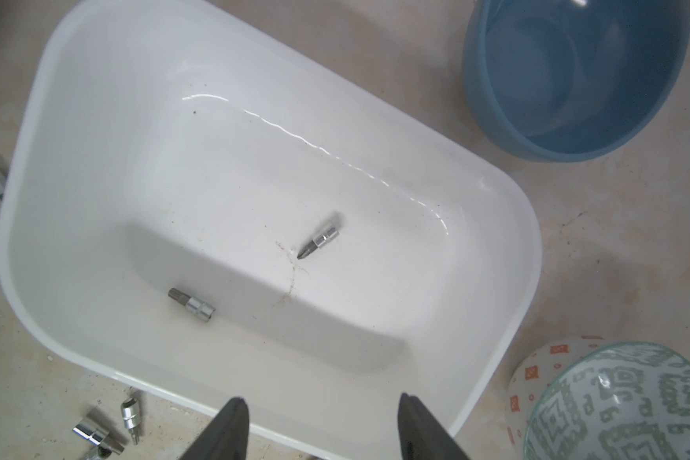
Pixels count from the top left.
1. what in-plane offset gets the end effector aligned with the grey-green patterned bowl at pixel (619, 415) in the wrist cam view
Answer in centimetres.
right by 22.1 cm, then down by 10.5 cm
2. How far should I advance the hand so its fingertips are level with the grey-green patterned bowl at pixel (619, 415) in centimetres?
6.5 cm
